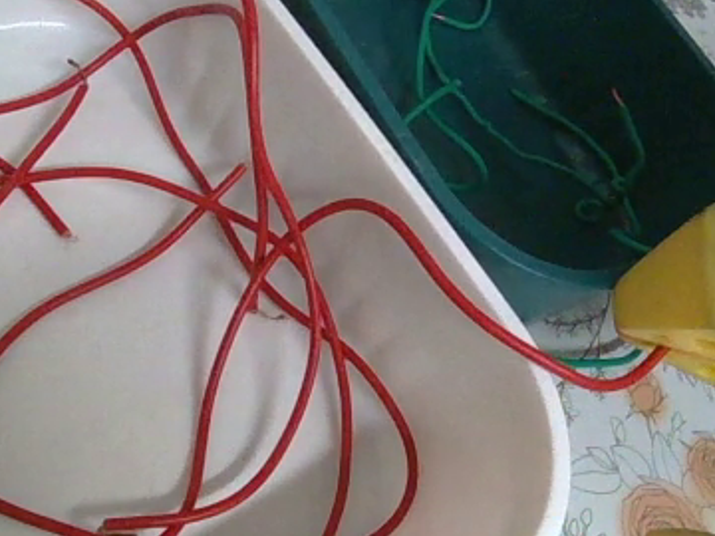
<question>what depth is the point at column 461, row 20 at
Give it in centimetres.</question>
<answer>37</answer>
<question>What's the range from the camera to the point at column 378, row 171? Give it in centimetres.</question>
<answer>22</answer>
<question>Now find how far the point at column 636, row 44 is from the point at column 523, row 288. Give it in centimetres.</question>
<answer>16</answer>
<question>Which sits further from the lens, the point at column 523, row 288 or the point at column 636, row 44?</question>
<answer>point at column 636, row 44</answer>
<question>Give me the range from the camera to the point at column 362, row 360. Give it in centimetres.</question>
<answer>24</answer>
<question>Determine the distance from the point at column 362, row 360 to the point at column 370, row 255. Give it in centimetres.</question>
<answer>3</answer>
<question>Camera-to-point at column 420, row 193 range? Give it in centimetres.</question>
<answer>21</answer>
